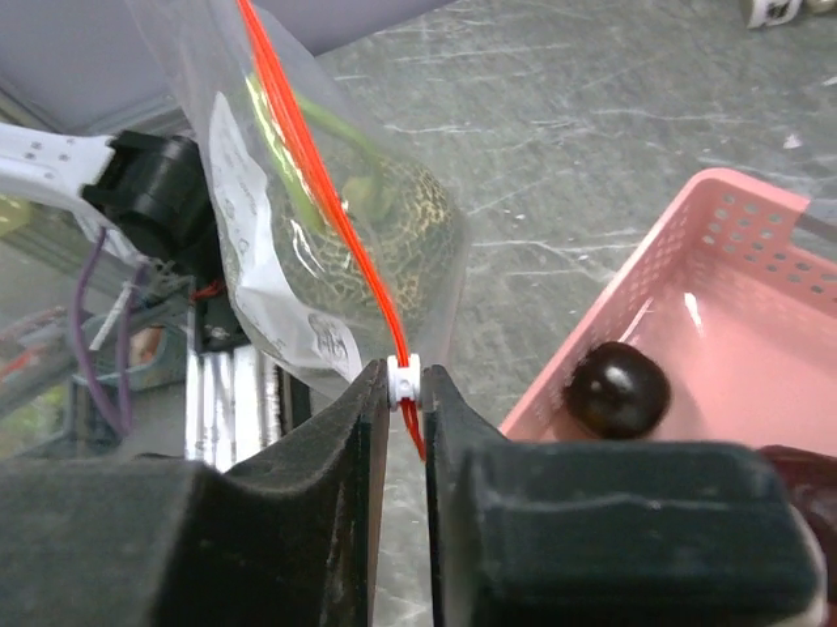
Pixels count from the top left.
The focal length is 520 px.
Tell me if the dark grape would slide into a 29mm opening without touching the sides.

no

Give me the direct distance from the zipper near (314,170) to the pink basket near (733,281). Give it in mm. Digits only.

336

Can you tell me which is farther away, the dark grape or the pink basket?

pink basket

